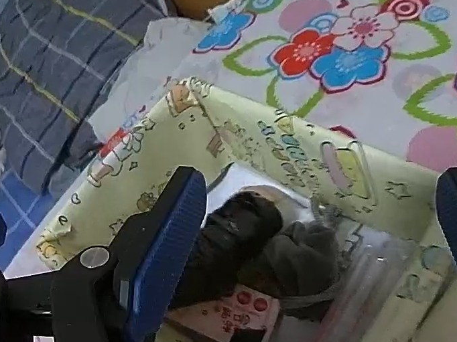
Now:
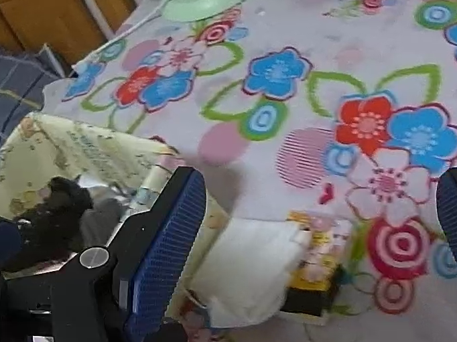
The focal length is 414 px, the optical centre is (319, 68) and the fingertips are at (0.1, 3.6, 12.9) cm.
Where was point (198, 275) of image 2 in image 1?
[432, 334]
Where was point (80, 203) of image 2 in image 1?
[268, 225]
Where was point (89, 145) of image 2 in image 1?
[291, 146]
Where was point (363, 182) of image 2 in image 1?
out of view
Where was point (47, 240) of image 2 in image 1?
[215, 276]
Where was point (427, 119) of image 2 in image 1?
out of view
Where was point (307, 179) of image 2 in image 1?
out of view
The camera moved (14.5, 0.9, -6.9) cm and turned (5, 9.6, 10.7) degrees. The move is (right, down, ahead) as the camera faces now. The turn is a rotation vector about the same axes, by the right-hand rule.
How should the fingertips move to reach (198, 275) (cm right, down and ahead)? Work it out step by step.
Same point in image 1: (432, 334)
Lens distortion: too large to triangulate
Estimated depth ≈ 25.7 cm
Right of the camera ≈ -8.5 cm
Down from the camera ≈ 14.6 cm
Offset = (right, down, depth) - fingertips = (-8.5, 14.6, 25.7) - (0.1, 3.6, 12.9) = (-8.6, 11.0, 12.8) cm
Would the fingertips close on that exact spot? no
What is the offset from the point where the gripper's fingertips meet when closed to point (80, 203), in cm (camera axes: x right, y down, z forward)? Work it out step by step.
Same point in image 1: (268, 225)
Lens distortion: too large to triangulate
Estimated depth ≈ 27.8 cm
Right of the camera ≈ -19.1 cm
Down from the camera ≈ 10.8 cm
Offset = (right, down, depth) - fingertips = (-19.1, 10.8, 27.8) - (0.1, 3.6, 12.9) = (-19.2, 7.2, 14.9) cm
Would the fingertips close on that exact spot? no
